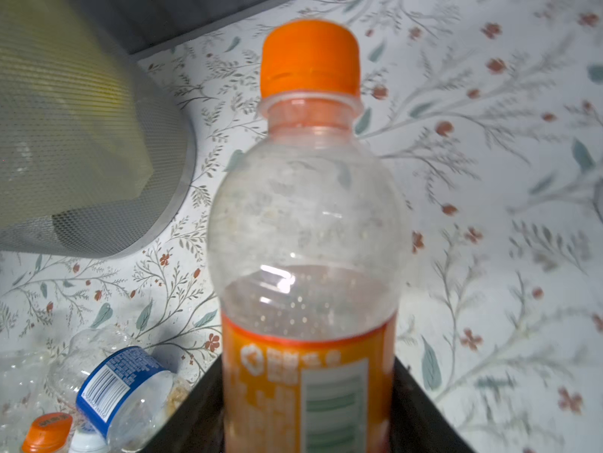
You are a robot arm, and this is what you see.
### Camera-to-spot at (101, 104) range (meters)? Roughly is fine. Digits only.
0.21

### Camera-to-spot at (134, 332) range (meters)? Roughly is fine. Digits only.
0.28

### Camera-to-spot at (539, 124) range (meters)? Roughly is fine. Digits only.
0.21

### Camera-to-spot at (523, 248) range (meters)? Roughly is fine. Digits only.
0.19

